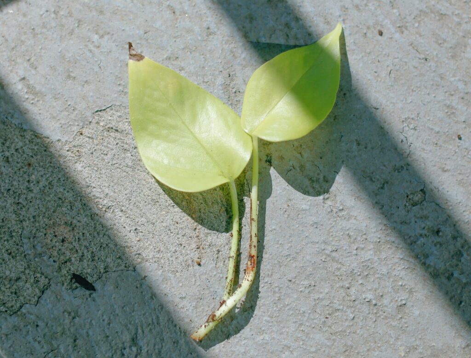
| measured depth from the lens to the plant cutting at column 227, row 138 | 0.373 metres. |
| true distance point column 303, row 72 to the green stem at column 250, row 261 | 0.098 metres. |
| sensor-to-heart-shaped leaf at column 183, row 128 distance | 0.371 metres. |
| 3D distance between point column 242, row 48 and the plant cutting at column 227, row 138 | 0.056 metres. |
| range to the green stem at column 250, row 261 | 0.378 metres. |
